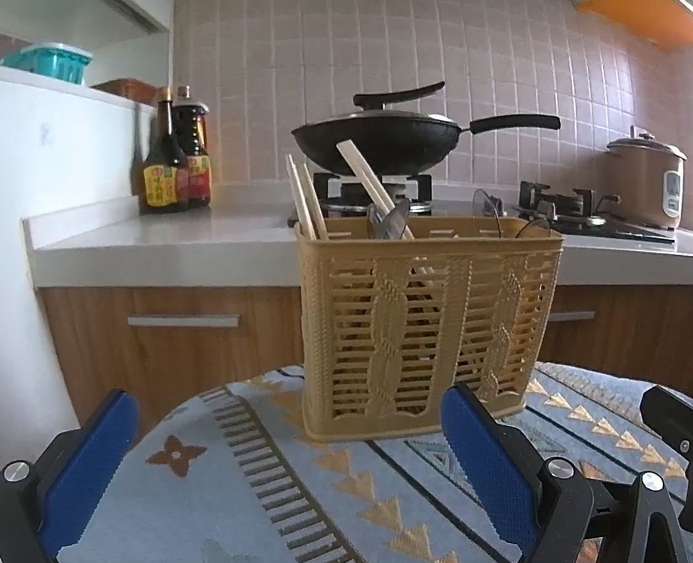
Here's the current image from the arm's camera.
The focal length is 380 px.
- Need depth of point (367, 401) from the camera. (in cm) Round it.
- roughly 25 cm
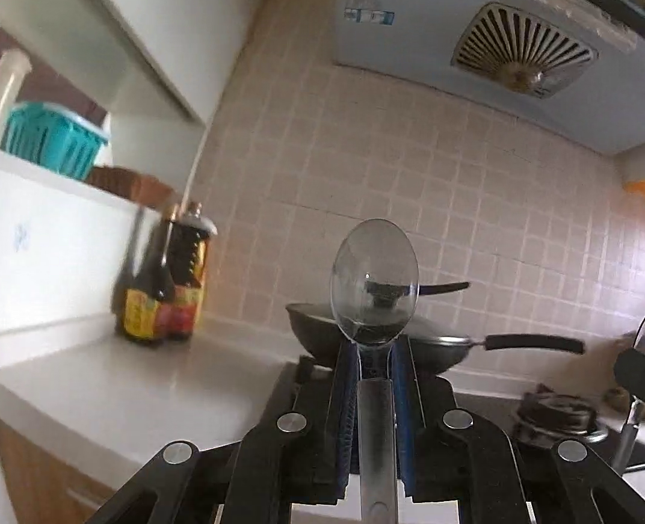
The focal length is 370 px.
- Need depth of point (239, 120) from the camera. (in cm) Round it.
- roughly 89 cm
